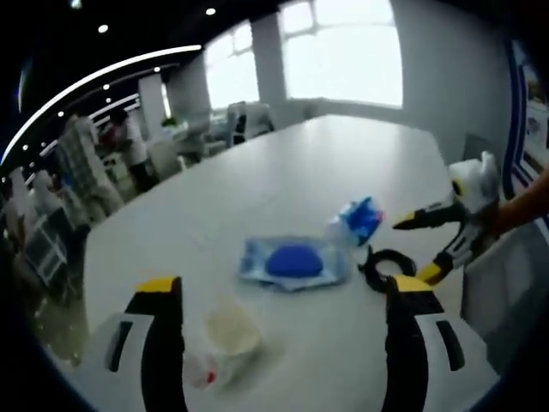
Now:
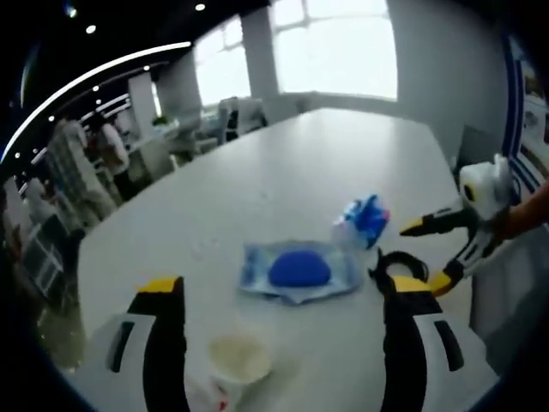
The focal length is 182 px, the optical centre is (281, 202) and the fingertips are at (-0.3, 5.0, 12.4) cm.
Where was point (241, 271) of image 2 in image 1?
[241, 261]
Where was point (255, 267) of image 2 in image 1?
[253, 258]
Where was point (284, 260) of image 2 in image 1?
[281, 253]
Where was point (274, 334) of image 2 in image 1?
[267, 316]
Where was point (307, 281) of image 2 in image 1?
[300, 271]
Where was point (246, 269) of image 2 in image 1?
[245, 260]
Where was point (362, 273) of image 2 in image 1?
[351, 266]
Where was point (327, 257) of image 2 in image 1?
[320, 251]
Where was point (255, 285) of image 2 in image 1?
[253, 272]
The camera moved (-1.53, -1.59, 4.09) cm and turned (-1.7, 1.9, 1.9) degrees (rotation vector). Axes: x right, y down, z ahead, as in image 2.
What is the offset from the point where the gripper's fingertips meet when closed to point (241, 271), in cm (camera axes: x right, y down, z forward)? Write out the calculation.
Match in image 1: (241, 261)
Lens distortion: too large to triangulate
Estimated depth ≈ 30.4 cm
Right of the camera ≈ -7.1 cm
Down from the camera ≈ 12.3 cm
From the fingertips = (right, down, depth) − fingertips = (-7.1, 12.3, 30.4) − (-0.3, 5.0, 12.4) = (-6.8, 7.3, 18.0) cm
Is that point where the fingertips would close? no
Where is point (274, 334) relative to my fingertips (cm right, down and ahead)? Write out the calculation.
Match in image 1: (267, 316)
Lens distortion: too large to triangulate
Estimated depth ≈ 22.8 cm
Right of the camera ≈ -1.1 cm
Down from the camera ≈ 20.4 cm
From the fingertips = (right, down, depth) − fingertips = (-1.1, 20.4, 22.8) − (-0.3, 5.0, 12.4) = (-0.8, 15.4, 10.4) cm
Is that point where the fingertips would close? no
